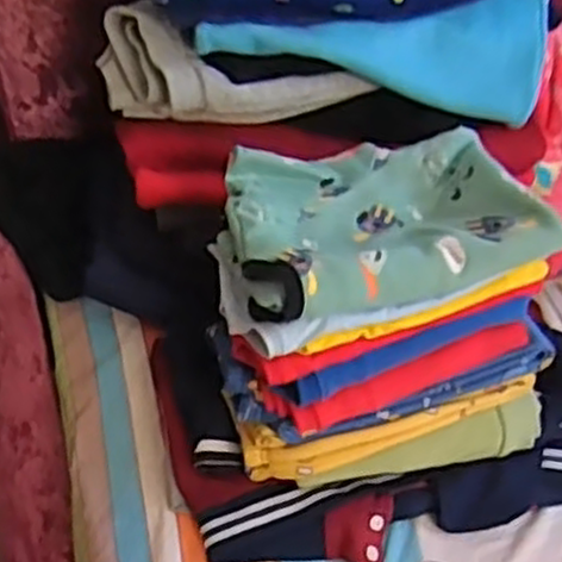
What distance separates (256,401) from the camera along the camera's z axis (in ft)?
2.692

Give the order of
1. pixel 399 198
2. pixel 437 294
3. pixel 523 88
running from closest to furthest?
pixel 437 294 → pixel 399 198 → pixel 523 88

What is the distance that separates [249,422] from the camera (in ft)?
2.712

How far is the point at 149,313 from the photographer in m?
0.984

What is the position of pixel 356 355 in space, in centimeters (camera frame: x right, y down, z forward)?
(6.5, 6.6, 76.9)

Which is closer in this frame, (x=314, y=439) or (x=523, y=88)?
(x=314, y=439)

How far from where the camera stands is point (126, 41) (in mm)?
925

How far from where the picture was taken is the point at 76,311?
100.8 centimetres

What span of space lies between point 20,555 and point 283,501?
0.295 m

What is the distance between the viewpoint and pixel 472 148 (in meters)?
0.857

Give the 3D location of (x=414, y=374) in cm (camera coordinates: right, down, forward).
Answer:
(11.9, 8.6, 80.2)

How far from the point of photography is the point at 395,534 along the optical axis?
0.846 metres

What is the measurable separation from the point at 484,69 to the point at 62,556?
66.2 centimetres

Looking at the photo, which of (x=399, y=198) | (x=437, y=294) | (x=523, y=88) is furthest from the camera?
(x=523, y=88)

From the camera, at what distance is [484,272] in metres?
0.752

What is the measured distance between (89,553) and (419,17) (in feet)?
2.039

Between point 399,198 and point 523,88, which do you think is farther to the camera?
point 523,88

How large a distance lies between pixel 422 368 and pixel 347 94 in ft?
1.055

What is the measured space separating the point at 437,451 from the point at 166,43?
49.1 centimetres

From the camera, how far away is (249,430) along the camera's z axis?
2.716 ft

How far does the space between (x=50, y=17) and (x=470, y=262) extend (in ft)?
1.965

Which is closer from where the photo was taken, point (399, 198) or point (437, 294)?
point (437, 294)

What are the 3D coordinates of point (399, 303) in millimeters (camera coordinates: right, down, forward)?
(99, 20, 758)
